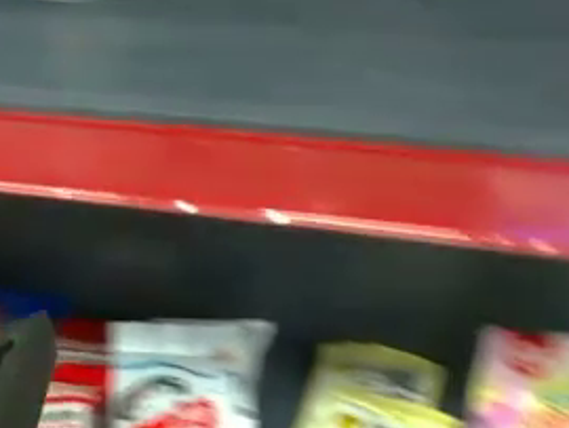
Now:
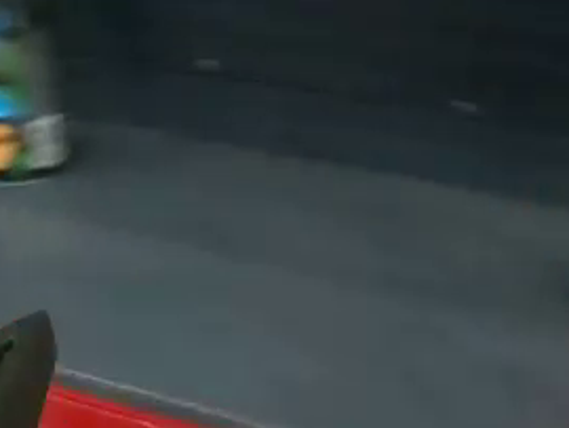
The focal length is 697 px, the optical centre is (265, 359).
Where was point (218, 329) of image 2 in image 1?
[331, 70]
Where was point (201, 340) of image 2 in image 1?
[318, 77]
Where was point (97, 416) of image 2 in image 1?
[232, 135]
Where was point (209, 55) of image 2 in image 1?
out of view
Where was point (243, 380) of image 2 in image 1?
[374, 98]
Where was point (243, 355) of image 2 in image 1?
[366, 83]
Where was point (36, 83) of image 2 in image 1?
out of view
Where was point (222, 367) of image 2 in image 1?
[348, 92]
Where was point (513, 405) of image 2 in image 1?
out of view
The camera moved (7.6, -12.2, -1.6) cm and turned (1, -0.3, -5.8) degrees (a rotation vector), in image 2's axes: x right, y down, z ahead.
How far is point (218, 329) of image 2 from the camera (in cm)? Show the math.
Same point in image 1: (331, 70)
Lens distortion: small
With the camera's turn undone = (331, 70) rotated by (-1, 0.3, 5.8) degrees = (362, 92)
Parallax in y = 92 - 329 = -237 px
Pixels from centre = 92 - 359 = -267 px
Depth = (focal length * move down - pixels from centre * move ahead) / parallax = (697 * (-12.2) - (-267) * (-1.6)) / (-237) = (-8503.4 - 427.2) / (-237) = -8930.6 / (-237) = 37.7 cm
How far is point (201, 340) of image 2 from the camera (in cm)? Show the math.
Same point in image 1: (318, 77)
Lens distortion: small
With the camera's turn undone = (318, 77) rotated by (-1, 0.3, 5.8) degrees = (349, 98)
Parallax in y = 98 - 340 = -242 px
Pixels from centre = 98 - 359 = -261 px
Depth = (focal length * move down - pixels from centre * move ahead) / parallax = (697 * (-12.2) - (-261) * (-1.6)) / (-242) = (-8503.4 - 417.6) / (-242) = -8921 / (-242) = 36.9 cm
